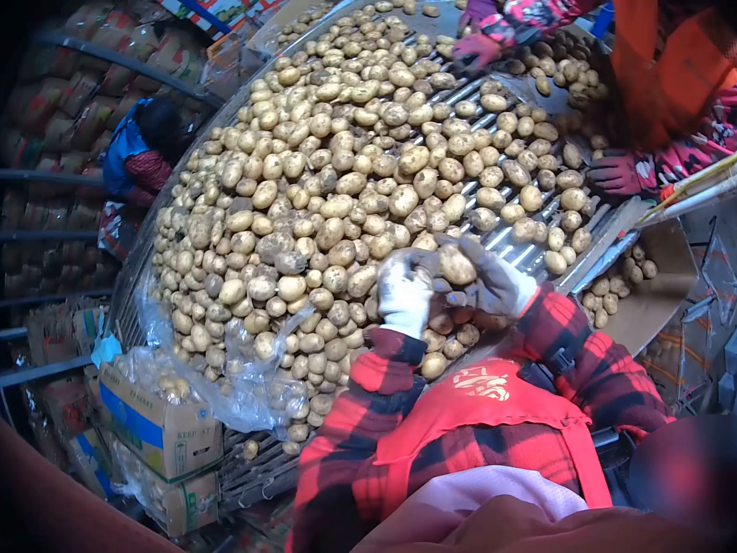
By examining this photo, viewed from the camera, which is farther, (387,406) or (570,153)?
(570,153)

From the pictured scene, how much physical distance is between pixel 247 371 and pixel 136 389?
44.9 centimetres

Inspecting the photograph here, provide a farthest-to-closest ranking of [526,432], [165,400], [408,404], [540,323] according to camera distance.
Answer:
1. [165,400]
2. [408,404]
3. [540,323]
4. [526,432]

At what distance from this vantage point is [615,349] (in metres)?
0.265

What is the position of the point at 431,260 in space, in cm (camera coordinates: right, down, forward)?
(9.1, -2.3, 39.9)

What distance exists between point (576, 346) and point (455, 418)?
0.698 ft

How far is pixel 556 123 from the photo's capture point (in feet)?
1.519

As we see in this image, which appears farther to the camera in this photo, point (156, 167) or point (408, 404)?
point (156, 167)

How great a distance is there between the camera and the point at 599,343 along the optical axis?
281 millimetres

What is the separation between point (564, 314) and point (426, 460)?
26.6 centimetres

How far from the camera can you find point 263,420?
0.546 m

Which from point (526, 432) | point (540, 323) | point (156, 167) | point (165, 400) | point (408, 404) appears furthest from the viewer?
point (156, 167)

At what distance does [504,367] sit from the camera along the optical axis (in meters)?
0.406

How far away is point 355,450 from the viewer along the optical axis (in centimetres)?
33.3

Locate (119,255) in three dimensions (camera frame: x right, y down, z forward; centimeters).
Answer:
(-216.1, -19.8, 172.9)

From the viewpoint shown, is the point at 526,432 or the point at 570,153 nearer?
the point at 526,432

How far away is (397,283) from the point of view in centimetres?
38.4

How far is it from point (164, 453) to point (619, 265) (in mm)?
1417

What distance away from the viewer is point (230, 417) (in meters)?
0.578

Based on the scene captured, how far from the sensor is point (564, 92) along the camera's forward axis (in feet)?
1.569

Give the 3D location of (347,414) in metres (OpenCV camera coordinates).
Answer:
(-0.031, 0.191, 0.360)

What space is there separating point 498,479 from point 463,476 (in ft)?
0.079

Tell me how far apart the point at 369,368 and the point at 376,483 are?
0.549ft
